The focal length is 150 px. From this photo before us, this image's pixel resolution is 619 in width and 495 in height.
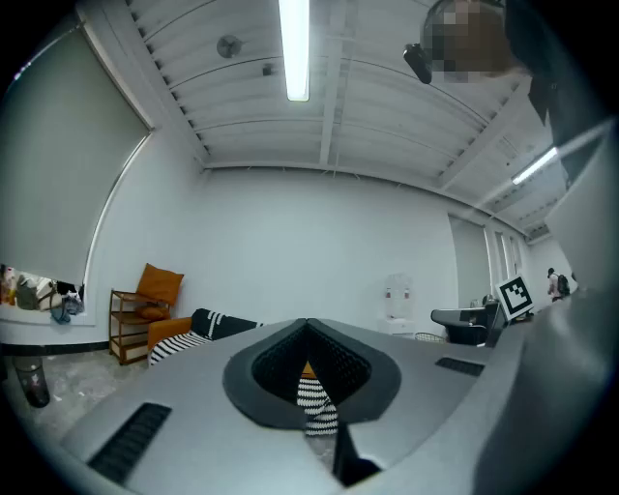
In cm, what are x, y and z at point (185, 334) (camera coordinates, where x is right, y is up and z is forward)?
(-124.6, -89.8, 113.1)

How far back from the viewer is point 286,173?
2035mm

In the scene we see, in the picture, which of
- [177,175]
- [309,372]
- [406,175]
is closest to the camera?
[309,372]

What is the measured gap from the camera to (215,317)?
4.575 ft

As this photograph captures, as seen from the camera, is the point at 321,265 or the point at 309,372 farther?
the point at 321,265

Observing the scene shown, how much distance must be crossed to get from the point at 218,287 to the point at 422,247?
8.757ft

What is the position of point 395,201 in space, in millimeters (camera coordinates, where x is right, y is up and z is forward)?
(1316, 694, 1894)

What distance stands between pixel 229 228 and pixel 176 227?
0.873 m

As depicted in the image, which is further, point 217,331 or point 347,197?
point 347,197

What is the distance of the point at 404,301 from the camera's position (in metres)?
1.251

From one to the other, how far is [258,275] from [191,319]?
957 mm

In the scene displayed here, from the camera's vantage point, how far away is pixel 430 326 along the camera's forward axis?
1367 mm

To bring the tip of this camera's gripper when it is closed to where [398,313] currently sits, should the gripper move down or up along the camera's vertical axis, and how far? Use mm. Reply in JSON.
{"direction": "down", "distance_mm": 591}

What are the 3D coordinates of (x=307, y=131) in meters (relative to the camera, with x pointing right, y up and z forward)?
(0.023, 1.457, 1.536)

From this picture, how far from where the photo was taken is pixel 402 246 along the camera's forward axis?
1.690m

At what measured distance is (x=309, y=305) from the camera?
4.931ft

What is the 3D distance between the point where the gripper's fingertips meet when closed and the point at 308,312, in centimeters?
150.6

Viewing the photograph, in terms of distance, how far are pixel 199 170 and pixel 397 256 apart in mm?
3203

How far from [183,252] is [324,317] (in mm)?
2010

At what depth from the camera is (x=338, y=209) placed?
184.3 cm

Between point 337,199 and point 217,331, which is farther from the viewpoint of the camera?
point 337,199

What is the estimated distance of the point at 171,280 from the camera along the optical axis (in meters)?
1.300

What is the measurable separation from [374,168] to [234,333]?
2.718 meters

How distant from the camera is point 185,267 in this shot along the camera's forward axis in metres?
1.614

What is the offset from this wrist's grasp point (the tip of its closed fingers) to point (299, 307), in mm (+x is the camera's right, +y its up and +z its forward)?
(-71, -579, 1385)

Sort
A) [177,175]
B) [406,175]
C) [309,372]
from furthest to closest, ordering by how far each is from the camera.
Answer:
[406,175] > [177,175] > [309,372]

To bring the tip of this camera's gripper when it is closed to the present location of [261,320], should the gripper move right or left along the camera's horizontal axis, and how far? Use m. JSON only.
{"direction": "left", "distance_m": 0.478}
